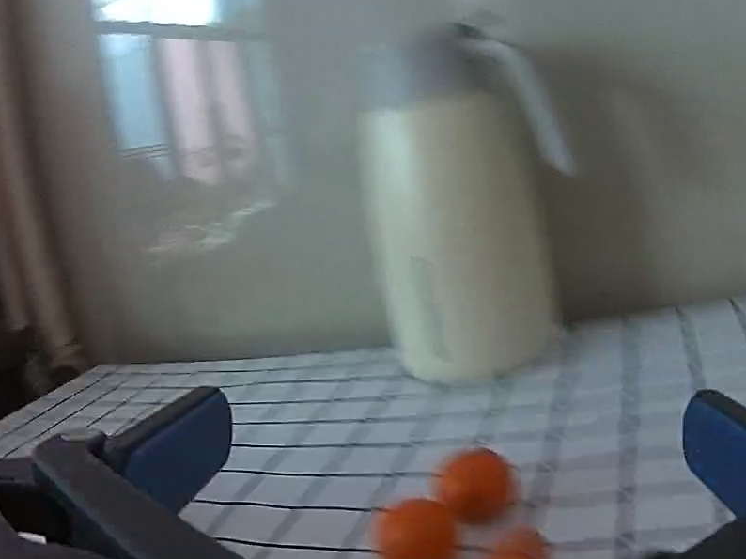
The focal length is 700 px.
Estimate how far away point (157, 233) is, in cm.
75.0
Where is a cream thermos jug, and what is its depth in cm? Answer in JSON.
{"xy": [453, 208], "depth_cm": 51.7}
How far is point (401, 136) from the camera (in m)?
0.525
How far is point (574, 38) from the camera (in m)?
0.608
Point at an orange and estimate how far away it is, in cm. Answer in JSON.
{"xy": [416, 530], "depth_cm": 29.4}
